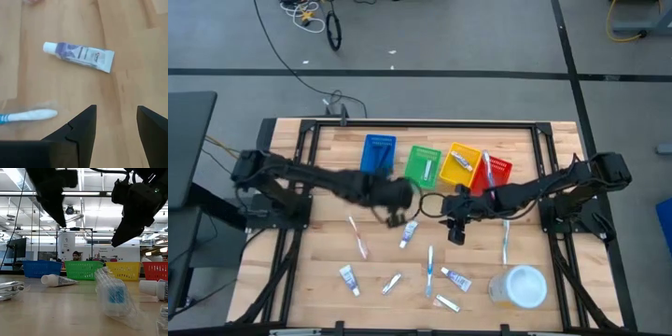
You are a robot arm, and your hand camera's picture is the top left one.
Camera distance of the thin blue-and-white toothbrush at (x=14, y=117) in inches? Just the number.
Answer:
8.1
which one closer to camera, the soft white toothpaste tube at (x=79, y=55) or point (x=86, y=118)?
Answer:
point (x=86, y=118)
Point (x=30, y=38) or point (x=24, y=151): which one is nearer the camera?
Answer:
point (x=24, y=151)
